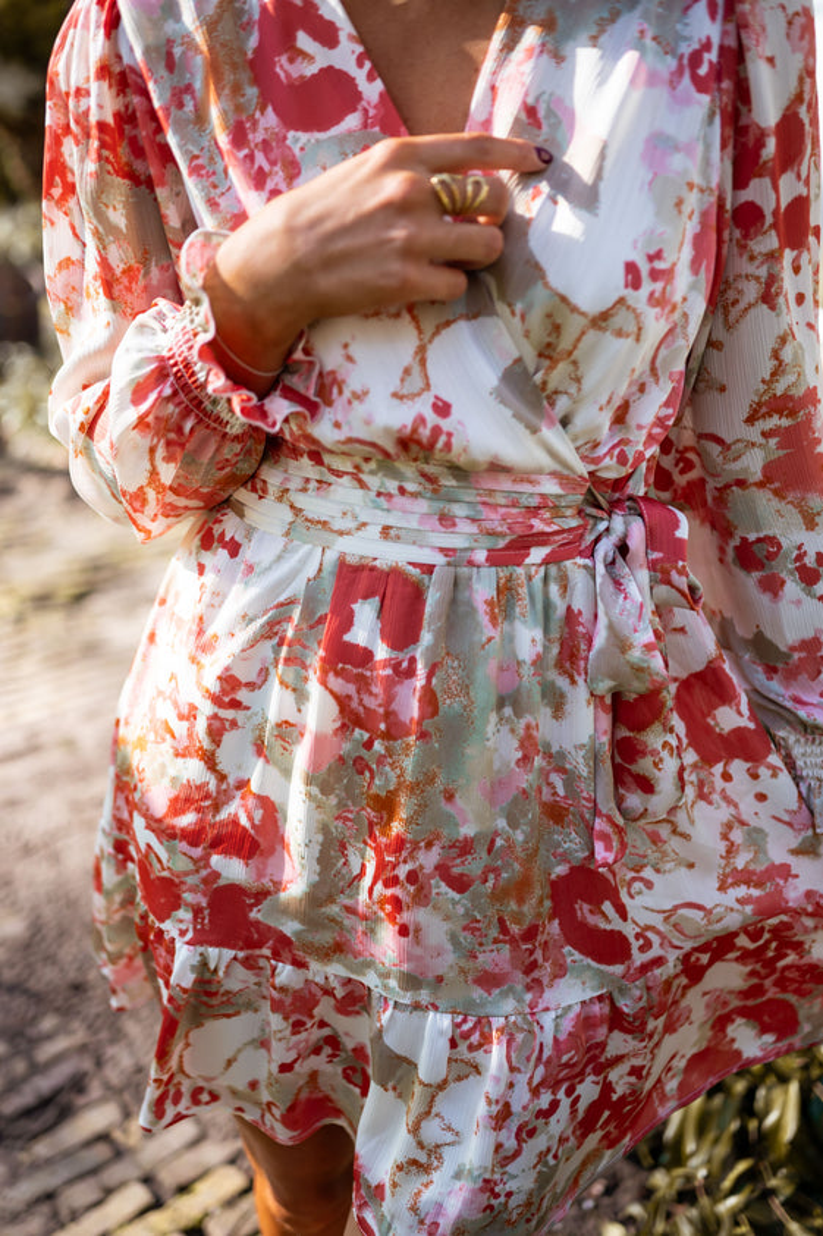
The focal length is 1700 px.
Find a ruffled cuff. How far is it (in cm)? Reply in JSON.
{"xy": [210, 370], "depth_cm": 88.6}
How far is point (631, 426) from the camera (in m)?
0.912
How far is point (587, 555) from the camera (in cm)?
93.7
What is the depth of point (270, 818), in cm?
96.5
